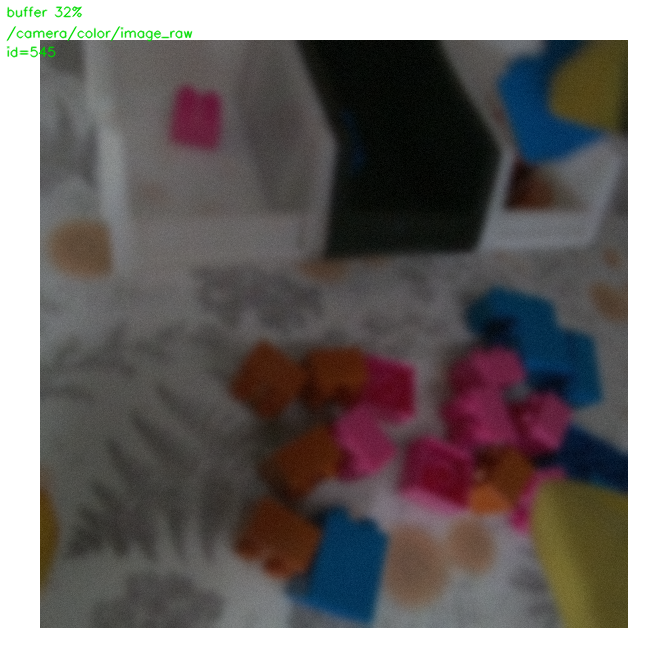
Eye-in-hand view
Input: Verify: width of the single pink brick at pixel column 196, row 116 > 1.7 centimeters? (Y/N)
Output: Y
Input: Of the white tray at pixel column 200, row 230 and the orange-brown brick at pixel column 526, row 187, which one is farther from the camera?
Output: The orange-brown brick
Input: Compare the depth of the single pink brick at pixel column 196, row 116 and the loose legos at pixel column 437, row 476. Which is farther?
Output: The single pink brick
